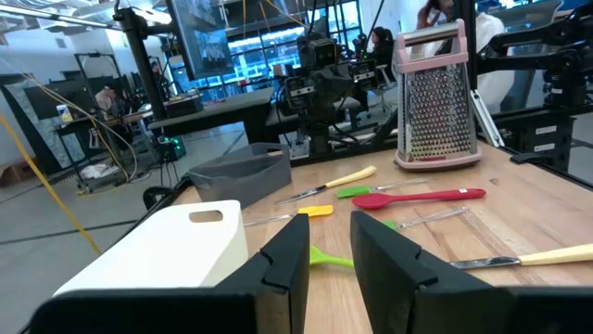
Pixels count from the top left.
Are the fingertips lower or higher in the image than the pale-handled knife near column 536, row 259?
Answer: higher
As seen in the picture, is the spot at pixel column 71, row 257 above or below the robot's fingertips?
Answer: below
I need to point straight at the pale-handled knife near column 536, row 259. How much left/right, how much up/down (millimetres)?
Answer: 237 mm to the right, then 138 mm down
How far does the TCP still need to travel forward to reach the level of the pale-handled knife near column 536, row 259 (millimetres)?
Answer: 164 mm
